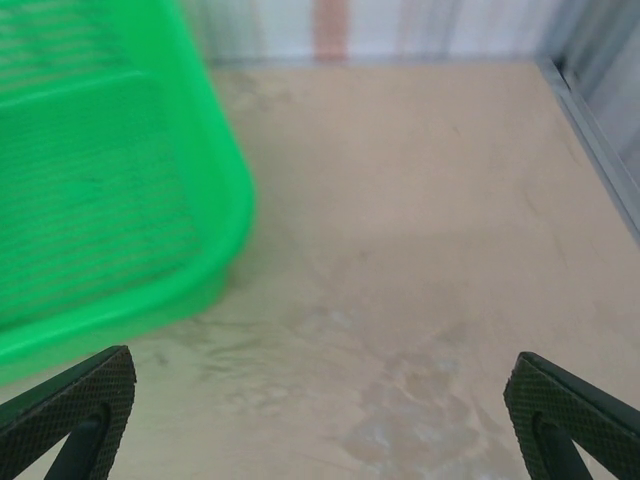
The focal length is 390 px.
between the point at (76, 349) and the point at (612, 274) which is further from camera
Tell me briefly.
Probably the point at (612, 274).
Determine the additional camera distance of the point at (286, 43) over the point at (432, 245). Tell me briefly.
Roughly 157 mm farther from the camera.
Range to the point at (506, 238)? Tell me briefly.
313 mm, roughly.
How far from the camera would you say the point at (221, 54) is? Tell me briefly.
Looks like 476 mm.
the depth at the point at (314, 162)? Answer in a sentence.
It's 362 mm away.
